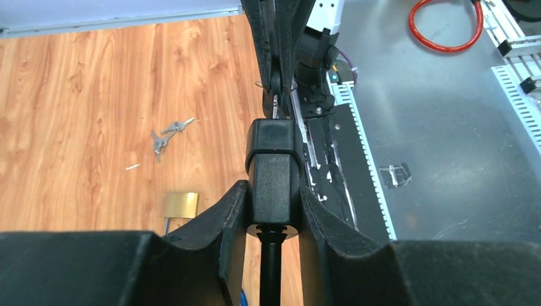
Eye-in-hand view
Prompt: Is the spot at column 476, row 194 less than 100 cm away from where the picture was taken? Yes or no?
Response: Yes.

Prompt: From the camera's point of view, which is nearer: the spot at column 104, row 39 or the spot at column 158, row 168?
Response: The spot at column 158, row 168 is the nearer one.

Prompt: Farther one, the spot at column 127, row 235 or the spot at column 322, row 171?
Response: the spot at column 322, row 171

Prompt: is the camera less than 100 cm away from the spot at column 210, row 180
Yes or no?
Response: Yes.

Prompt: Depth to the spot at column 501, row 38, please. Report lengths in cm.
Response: It's roughly 66 cm from the lens.

